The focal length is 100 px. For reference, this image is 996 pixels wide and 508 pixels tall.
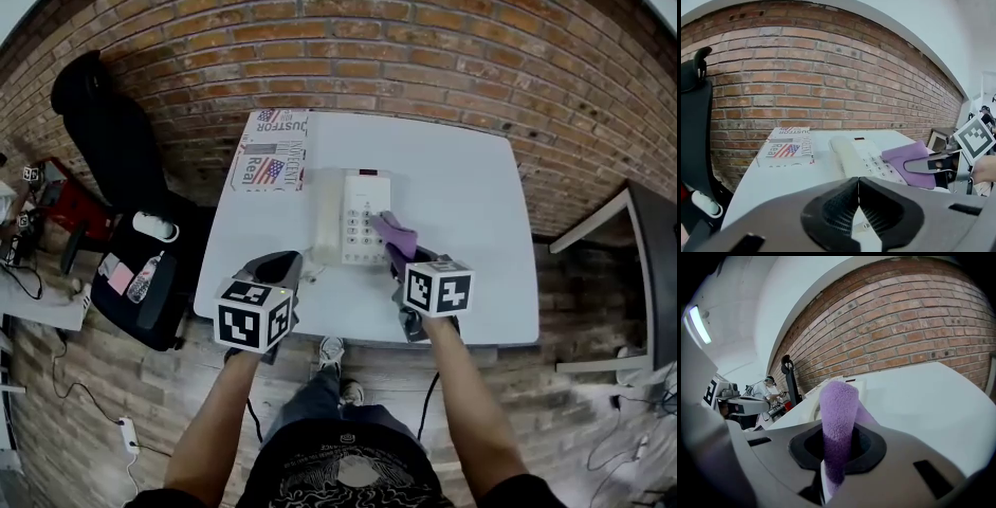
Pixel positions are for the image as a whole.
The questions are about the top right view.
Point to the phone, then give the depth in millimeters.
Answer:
[856,155], 228 millimeters

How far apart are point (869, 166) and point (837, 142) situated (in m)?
0.106

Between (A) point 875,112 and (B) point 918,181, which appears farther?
(A) point 875,112

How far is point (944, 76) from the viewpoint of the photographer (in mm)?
737

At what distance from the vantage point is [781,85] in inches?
18.17

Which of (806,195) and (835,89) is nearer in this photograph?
(806,195)

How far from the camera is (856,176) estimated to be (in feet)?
0.607

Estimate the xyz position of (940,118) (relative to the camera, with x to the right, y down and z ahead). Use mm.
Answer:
(1332, -109, 936)

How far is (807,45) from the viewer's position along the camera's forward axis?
428mm

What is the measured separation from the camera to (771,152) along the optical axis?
28.3 cm

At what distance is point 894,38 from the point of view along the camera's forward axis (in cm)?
49.9

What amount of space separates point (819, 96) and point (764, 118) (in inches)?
12.31

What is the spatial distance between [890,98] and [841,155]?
60.5 centimetres

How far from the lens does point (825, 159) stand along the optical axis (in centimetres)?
33.8

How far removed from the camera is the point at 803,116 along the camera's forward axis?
1.761 ft

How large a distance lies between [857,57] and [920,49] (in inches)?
21.30

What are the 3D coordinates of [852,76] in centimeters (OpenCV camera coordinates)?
(7.3, -27.6, 53.4)

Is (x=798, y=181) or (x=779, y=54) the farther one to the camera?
(x=779, y=54)
